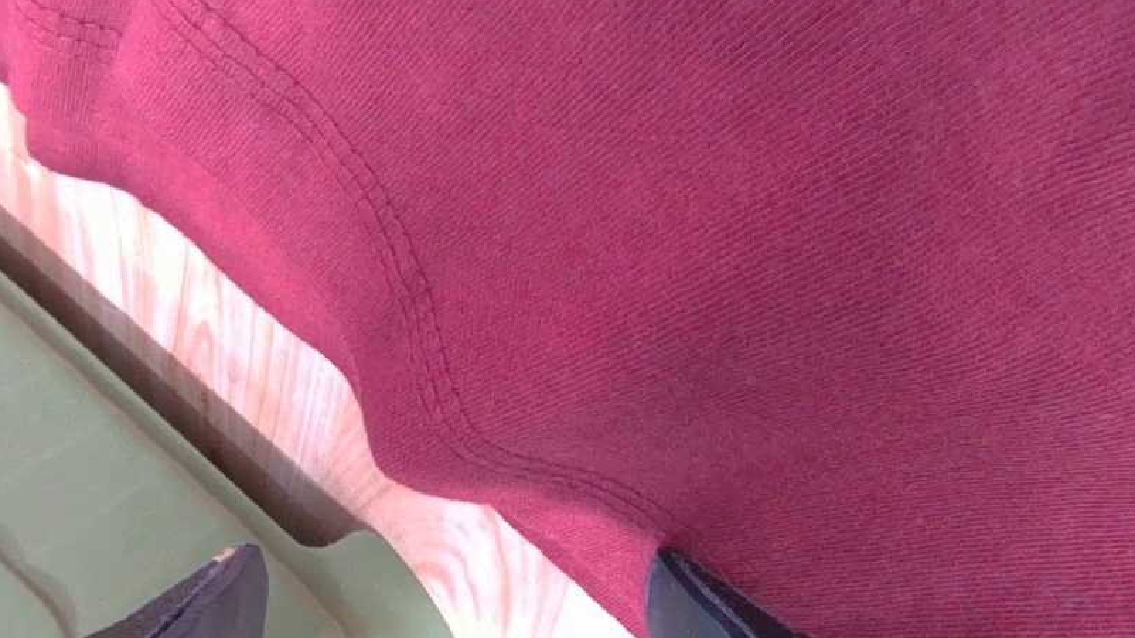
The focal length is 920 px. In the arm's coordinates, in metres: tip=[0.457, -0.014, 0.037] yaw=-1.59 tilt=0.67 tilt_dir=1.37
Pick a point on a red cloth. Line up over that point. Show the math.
Red cloth: pixel (805, 252)
Going straight down, the gripper lands at: (511, 522)
Gap right in the picture ≈ 0.033 m
Gap up in the picture ≈ 0.063 m
Picture right, in the arm's axes = (cos(yaw), sin(yaw)) = (cos(-1.59), sin(-1.59)) = (-0.019, -1.000)
Picture up, in the arm's axes = (-sin(yaw), cos(yaw)) = (1.000, -0.019)
Move = gap right × picture right + gap up × picture up = 0.033 × (-0.019, -1.000) + 0.063 × (1.000, -0.019) = (0.062, -0.034) m
Goal = tip + move = (0.457, -0.014) + (0.062, -0.034) = (0.519, -0.048) m
Distance to move = √(0.062² + (-0.034)²) = 0.071 m
Lined up before the move (within 0.02 m)? 0.071 ≥ 0.02, so no
